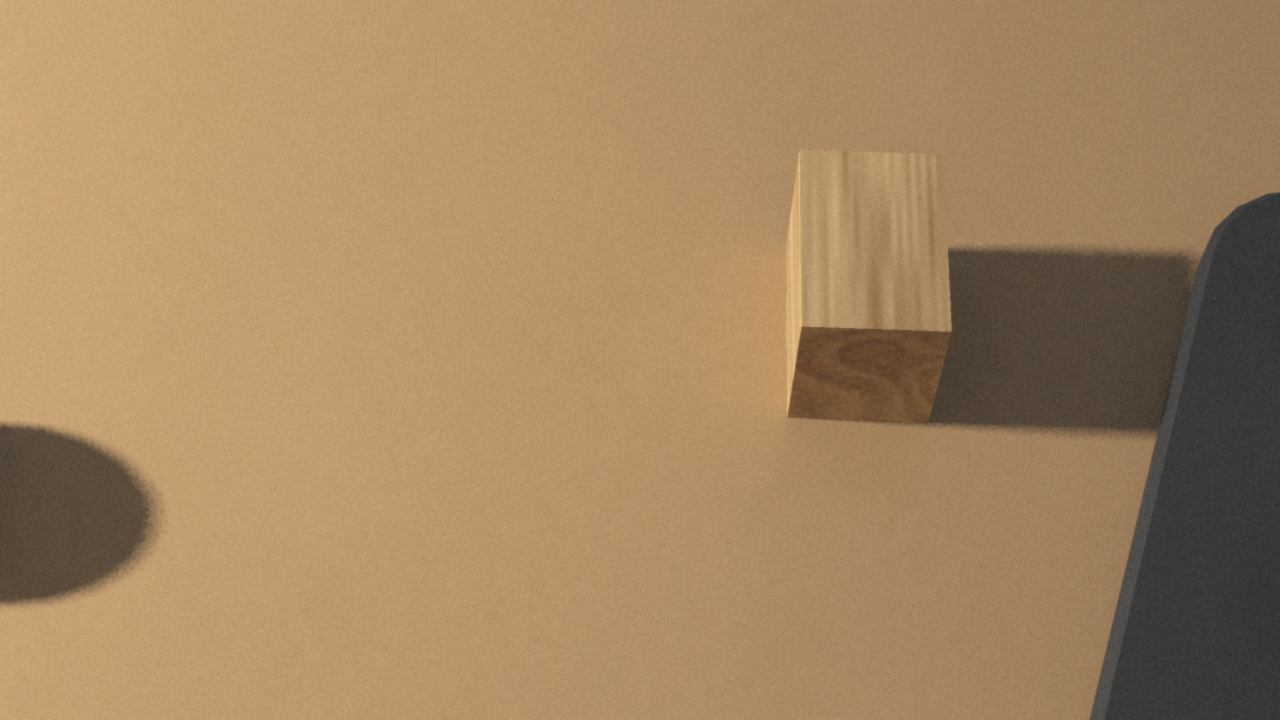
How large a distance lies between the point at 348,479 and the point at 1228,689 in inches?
7.17

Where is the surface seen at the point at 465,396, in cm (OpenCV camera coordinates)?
(-3.7, 0.8, 52.0)

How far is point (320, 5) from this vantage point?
1.879ft

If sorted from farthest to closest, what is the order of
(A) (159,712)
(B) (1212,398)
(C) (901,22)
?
1. (C) (901,22)
2. (B) (1212,398)
3. (A) (159,712)

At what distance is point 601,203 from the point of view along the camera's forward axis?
0.546 m

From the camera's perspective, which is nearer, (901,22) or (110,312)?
(110,312)

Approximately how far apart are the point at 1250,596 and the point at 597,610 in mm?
130

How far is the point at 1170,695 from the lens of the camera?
1.569 feet

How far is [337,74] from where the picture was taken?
0.563 m

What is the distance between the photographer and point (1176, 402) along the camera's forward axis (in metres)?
0.512

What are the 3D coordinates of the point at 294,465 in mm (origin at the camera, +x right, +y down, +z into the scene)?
(-72, 22, 511)

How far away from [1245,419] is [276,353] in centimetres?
20.4

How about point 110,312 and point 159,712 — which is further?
point 110,312

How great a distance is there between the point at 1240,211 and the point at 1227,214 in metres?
0.011

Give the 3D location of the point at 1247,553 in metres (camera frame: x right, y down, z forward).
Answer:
(0.122, 0.039, 0.494)

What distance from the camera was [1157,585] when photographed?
490mm

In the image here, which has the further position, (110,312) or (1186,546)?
(110,312)

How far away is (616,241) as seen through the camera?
21.30 inches

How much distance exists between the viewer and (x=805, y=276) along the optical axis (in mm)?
494

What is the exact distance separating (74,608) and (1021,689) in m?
0.190

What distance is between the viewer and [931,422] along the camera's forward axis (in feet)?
1.705

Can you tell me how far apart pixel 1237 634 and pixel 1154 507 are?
31mm

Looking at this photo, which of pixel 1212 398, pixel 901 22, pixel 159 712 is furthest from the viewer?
pixel 901 22
